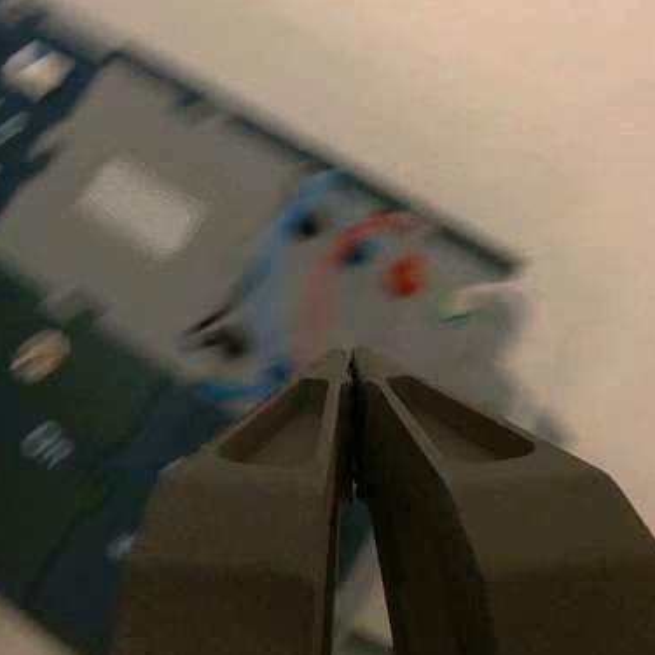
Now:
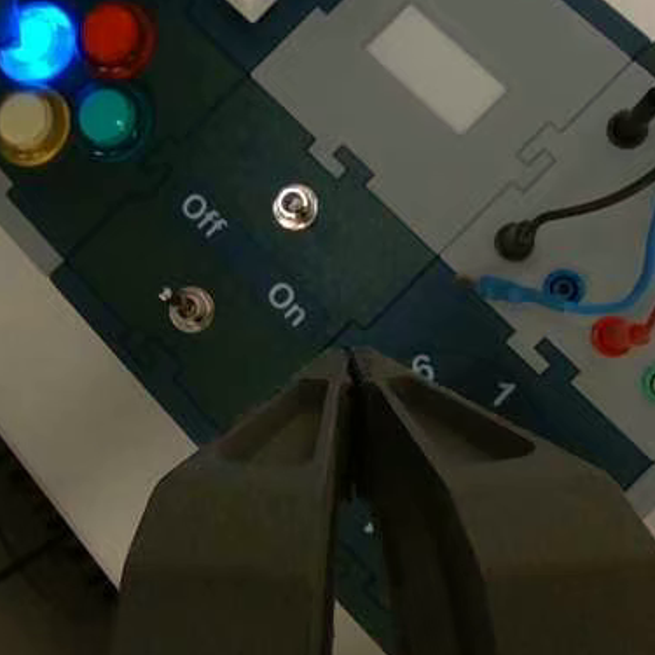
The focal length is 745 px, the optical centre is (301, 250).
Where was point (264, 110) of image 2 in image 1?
[1, 274]
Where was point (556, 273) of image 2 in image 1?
[275, 359]
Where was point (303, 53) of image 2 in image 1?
[26, 216]
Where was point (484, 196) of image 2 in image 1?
[203, 306]
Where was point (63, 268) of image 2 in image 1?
out of view
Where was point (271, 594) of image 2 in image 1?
on the gripper
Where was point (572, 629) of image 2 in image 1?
on the gripper
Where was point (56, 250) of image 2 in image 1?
out of view
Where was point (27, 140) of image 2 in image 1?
out of view
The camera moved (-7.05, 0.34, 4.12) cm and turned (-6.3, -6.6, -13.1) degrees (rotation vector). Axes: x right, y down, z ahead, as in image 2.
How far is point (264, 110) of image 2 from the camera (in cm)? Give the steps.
Match in image 1: (1, 274)
Lens distortion: small
With the camera's turn undone = (1, 274) rotated by (6.3, 6.6, 13.1) degrees = (106, 136)
Shift in x = 106 - 264 = -158 px
Pixels from centre = 106 - 301 = -195 px
Depth = (focal length * move right - pixels from centre * move ahead) / shift = (745 * (-7.05) - (-195) * 4.12) / (-158) = (-5252.25 - (-803.4)) / (-158) = -4448.85 / (-158) = 28.2 cm
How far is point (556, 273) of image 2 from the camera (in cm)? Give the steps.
Match in image 1: (275, 359)
Lens distortion: small
With the camera's turn undone = (275, 359) rotated by (6.3, 6.6, 13.1) degrees = (346, 278)
Shift in x = 346 - 556 = -210 px
Pixels from centre = 346 - 301 = 45 px
Depth = (focal length * move right - pixels from centre * move ahead) / shift = (745 * (-7.05) - 45 * 4.12) / (-210) = (-5252.25 - 185.4) / (-210) = -5437.65 / (-210) = 25.9 cm
